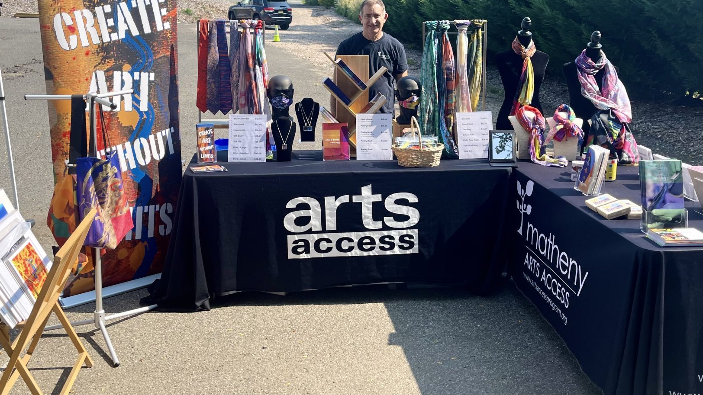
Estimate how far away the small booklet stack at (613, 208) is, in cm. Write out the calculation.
Edges: (585, 200), (641, 216)
Physical span ≈ 30.2 cm
Apparent span = √((641 − 585)² + (216 − 200)²) = 58 px
Focal length ≈ 660 px
Depth = focal length × physical span ÷ apparent span = 660 × 30.2 ÷ 58 = 343.7 cm
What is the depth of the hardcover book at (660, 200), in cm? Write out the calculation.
Edges: (659, 160), (663, 228)
Physical span ≈ 33.5 cm
Apparent span = √((663 − 659)² + (228 − 160)²) = 68 px
Depth = focal length × physical span ÷ apparent span = 660 × 33.5 ÷ 68 = 325.1 cm
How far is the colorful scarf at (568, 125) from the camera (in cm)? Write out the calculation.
Edges: (567, 104), (560, 141)
Physical span ≈ 26.6 cm
Apparent span = √((567 − 560)² + (141 − 104)²) = 38 px
Depth = focal length × physical span ÷ apparent span = 660 × 26.6 ÷ 38 = 462.0 cm
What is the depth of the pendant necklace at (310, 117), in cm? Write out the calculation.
Edges: (310, 98), (310, 131)
Physical span ≈ 24.3 cm
Apparent span = 131 − 98 = 33 px
Depth = focal length × physical span ÷ apparent span = 660 × 24.3 ÷ 33 = 486.0 cm
